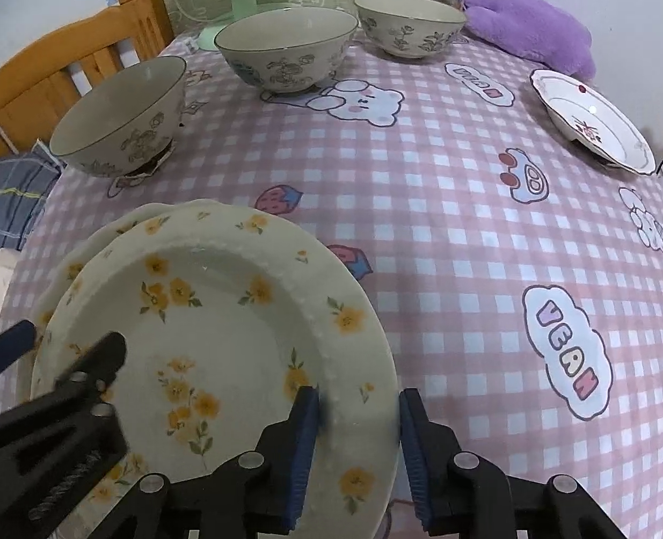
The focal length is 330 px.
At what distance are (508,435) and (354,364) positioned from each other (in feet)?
0.346

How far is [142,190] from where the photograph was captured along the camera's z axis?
0.234 meters

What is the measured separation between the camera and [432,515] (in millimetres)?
55

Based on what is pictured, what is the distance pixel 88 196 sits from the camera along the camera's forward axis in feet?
0.783

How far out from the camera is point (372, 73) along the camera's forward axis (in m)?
0.306

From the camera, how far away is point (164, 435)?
136 millimetres

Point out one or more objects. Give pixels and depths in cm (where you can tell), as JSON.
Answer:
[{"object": "top plate", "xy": [231, 333], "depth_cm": 15.2}, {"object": "purple plush", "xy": [526, 27]}, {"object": "red motif", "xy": [589, 131], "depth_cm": 27.2}, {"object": "green fan", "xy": [244, 2]}]

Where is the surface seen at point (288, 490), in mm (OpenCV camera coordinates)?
(-11, 51, 64)

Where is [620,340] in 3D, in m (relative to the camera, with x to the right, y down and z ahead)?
(0.206, 0.043, 0.165)

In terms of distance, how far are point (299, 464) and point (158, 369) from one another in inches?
4.32

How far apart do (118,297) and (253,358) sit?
84 mm

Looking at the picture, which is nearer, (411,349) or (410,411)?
(410,411)

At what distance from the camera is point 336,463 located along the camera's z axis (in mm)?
102

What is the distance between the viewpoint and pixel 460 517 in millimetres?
54

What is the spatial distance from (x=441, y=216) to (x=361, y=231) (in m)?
0.056

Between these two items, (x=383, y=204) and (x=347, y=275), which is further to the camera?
(x=383, y=204)

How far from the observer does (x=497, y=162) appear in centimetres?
23.9

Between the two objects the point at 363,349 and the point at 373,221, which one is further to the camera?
the point at 373,221
